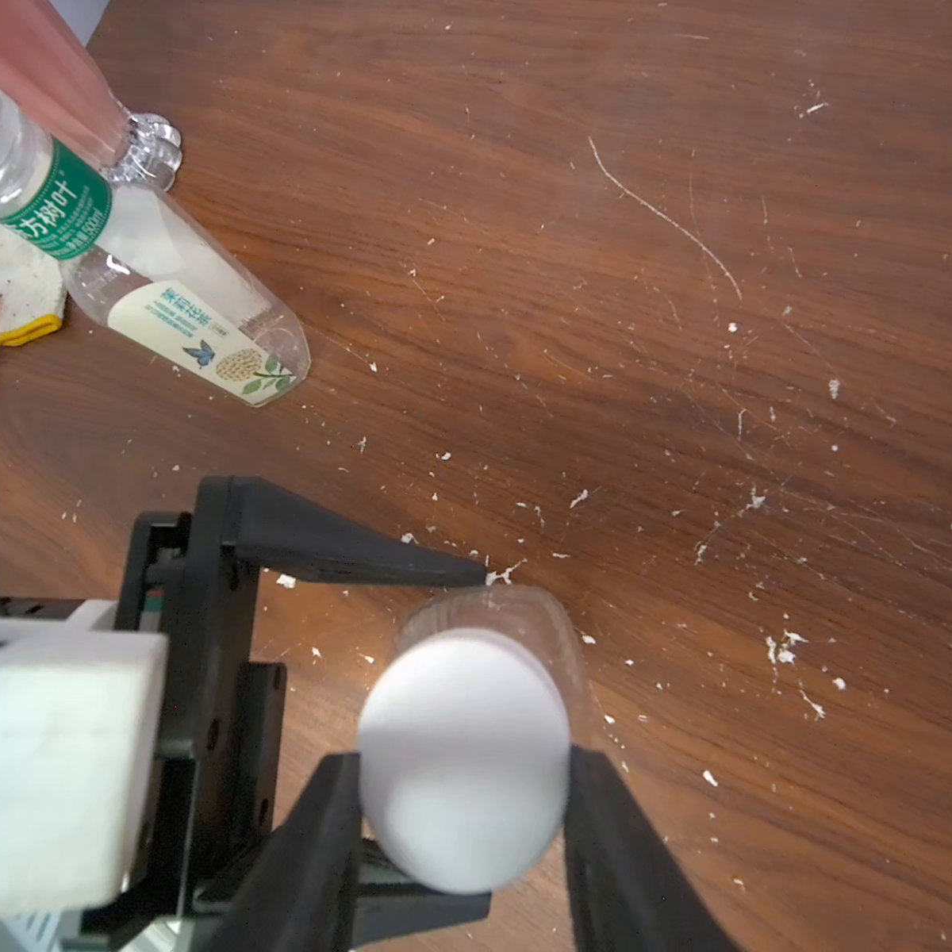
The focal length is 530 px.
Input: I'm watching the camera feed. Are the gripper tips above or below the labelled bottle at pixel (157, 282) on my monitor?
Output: below
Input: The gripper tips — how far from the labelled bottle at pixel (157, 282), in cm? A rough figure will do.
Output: 26 centimetres
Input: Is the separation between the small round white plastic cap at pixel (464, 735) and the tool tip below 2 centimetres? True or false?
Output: true
